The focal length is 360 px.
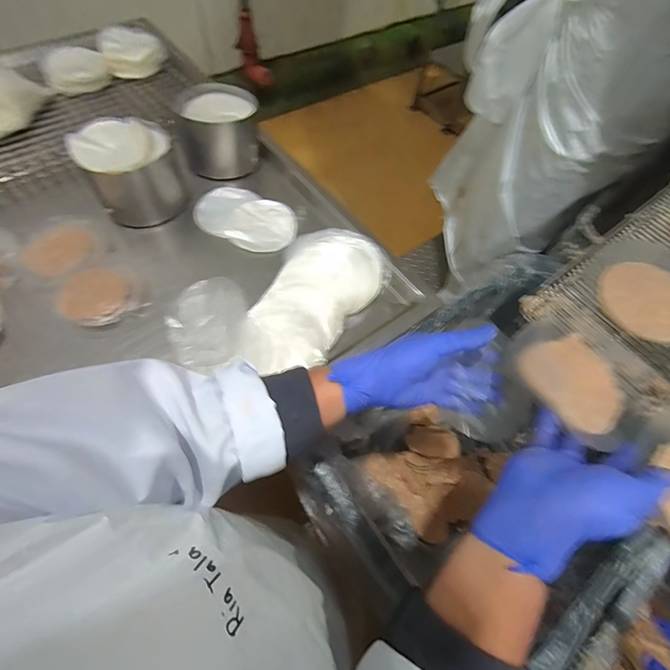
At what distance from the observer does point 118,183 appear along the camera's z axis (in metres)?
0.547

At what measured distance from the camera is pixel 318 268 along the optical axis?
54.9 centimetres

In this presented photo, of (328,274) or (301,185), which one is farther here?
(301,185)

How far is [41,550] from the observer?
0.516ft

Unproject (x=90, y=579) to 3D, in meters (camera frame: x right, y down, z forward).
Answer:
(-0.114, 0.113, 0.165)

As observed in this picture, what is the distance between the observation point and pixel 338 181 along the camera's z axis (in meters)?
2.013

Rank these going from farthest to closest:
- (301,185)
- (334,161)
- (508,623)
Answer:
(334,161) > (301,185) > (508,623)

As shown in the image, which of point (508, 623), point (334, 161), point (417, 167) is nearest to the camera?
point (508, 623)

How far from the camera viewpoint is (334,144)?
205.0 cm

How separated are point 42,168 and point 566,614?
100.3 cm

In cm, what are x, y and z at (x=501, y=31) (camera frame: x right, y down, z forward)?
(30.4, -55.6, 66.4)

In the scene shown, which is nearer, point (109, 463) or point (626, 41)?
point (109, 463)

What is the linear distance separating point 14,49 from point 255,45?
5.928 ft

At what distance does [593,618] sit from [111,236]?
2.644 feet

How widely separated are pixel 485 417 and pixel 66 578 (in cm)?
33.7

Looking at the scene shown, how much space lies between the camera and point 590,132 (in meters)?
0.622

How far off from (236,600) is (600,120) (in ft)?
2.677

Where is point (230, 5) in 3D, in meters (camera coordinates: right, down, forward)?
(-0.555, -1.752, 1.911)

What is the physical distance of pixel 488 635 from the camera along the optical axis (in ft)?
0.738

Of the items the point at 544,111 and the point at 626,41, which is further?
the point at 544,111

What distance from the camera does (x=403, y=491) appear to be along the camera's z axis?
0.625 m

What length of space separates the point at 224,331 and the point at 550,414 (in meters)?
0.418

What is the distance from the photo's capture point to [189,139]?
2.049 ft
